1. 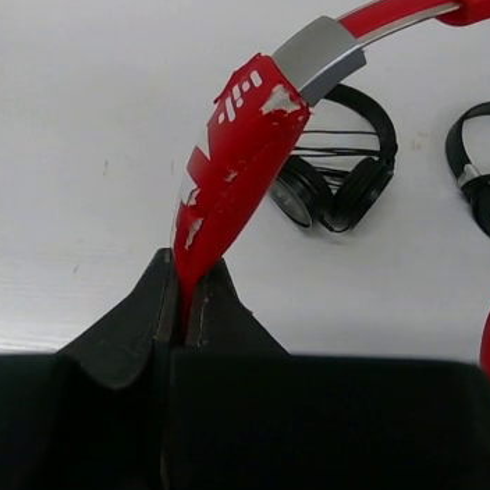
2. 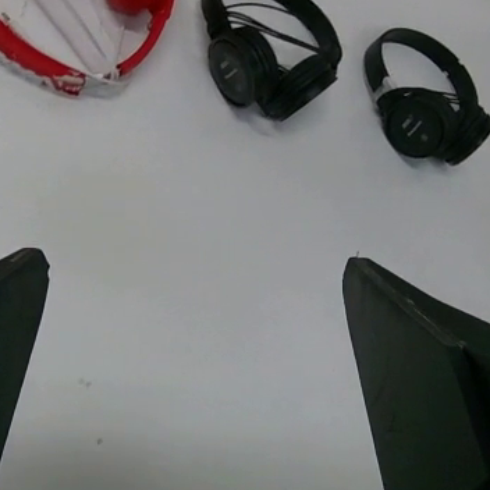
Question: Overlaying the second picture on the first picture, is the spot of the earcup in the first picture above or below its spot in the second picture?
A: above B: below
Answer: B

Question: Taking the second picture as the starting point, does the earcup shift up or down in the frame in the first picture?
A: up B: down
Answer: B

